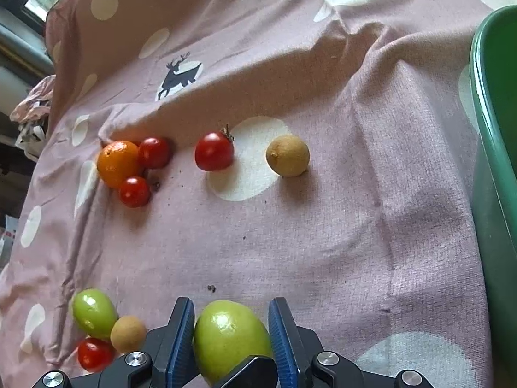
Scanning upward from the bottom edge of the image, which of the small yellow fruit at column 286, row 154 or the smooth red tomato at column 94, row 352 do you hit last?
The small yellow fruit.
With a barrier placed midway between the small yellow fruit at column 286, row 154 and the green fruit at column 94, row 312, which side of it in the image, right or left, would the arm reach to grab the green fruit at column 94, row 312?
Left.
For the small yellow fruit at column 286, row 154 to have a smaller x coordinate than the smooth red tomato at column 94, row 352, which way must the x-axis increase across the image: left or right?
Left.
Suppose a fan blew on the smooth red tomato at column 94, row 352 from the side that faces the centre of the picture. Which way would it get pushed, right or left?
Left.
